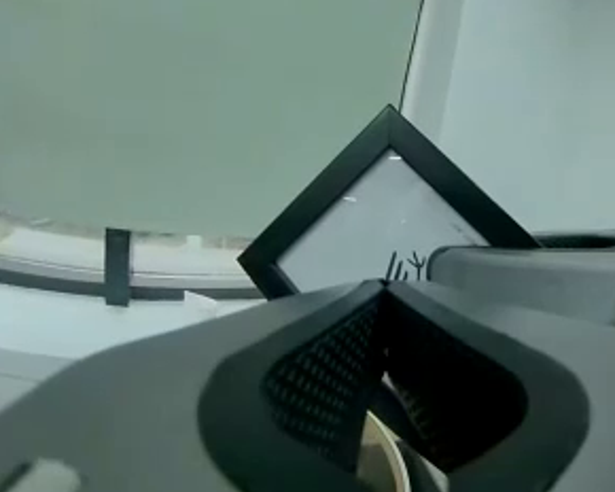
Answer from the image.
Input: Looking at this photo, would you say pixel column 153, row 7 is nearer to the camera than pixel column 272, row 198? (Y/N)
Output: Y
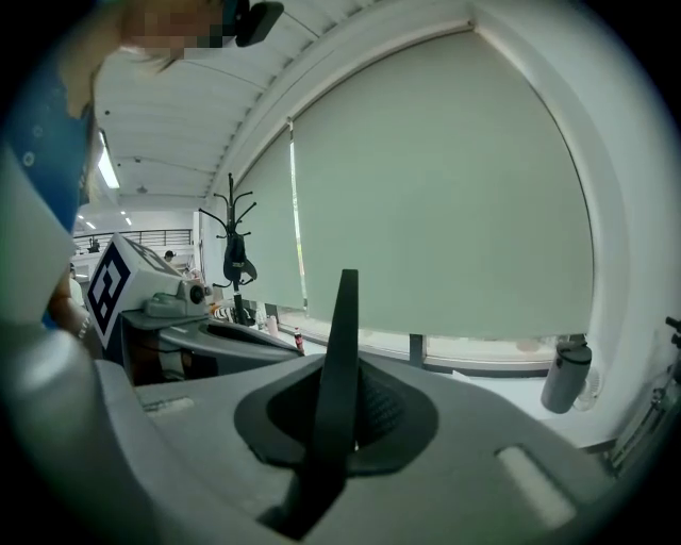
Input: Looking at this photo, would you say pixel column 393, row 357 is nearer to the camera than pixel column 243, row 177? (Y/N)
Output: Y
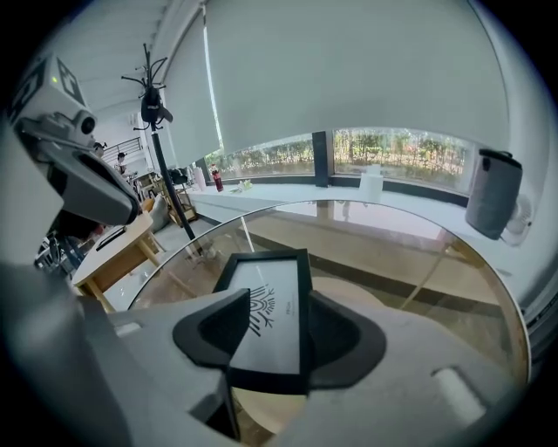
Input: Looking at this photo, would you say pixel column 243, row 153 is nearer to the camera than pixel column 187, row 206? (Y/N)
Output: Y
